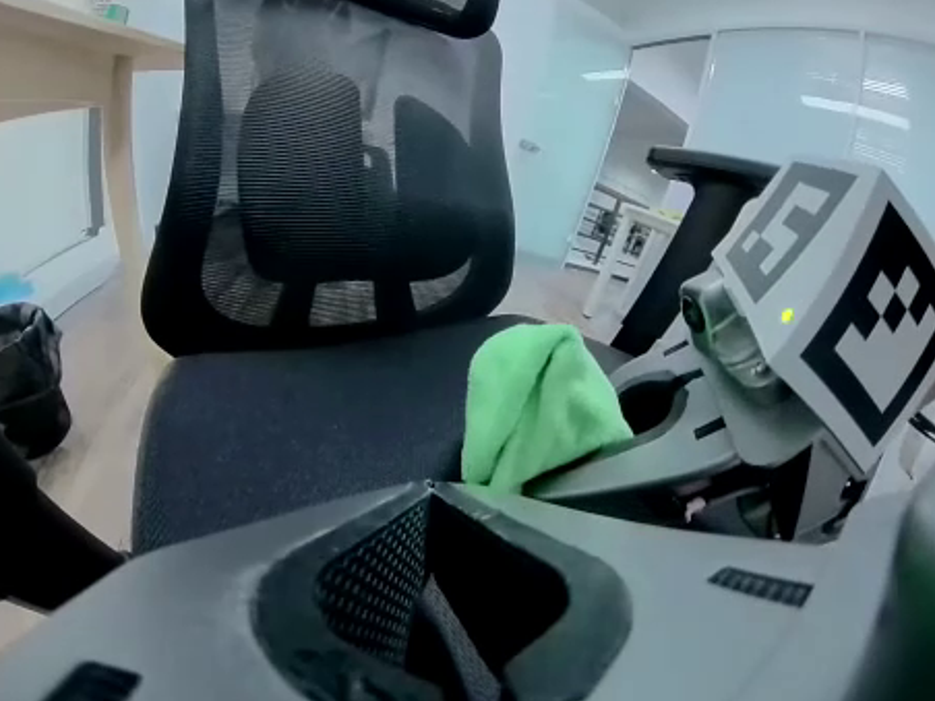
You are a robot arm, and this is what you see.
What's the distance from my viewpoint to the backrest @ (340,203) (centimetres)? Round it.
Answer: 31 centimetres.
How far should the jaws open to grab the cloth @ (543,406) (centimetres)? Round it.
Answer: I'd estimate 7 centimetres.
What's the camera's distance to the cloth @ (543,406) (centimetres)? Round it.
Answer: 13 centimetres from the camera.
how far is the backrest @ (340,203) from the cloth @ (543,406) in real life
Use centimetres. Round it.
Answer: Approximately 29 centimetres.
